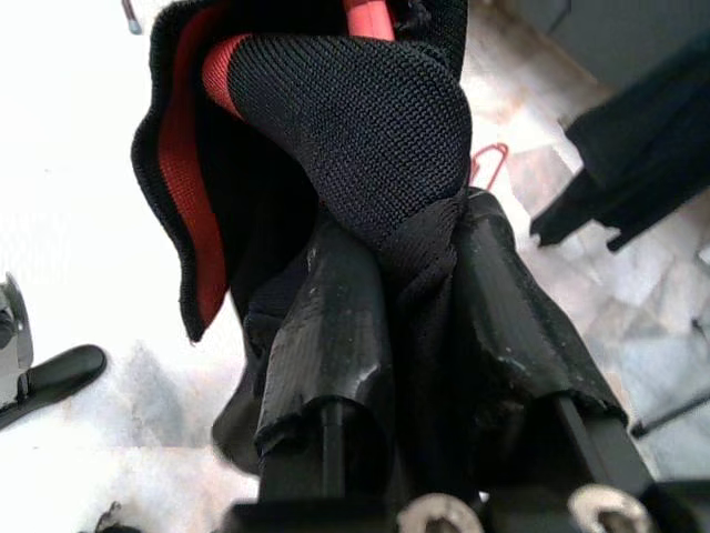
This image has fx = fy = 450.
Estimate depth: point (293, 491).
About 2.5 in.
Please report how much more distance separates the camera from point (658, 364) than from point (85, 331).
About 9.6 in.
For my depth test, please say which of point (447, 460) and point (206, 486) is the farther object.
Point (206, 486).
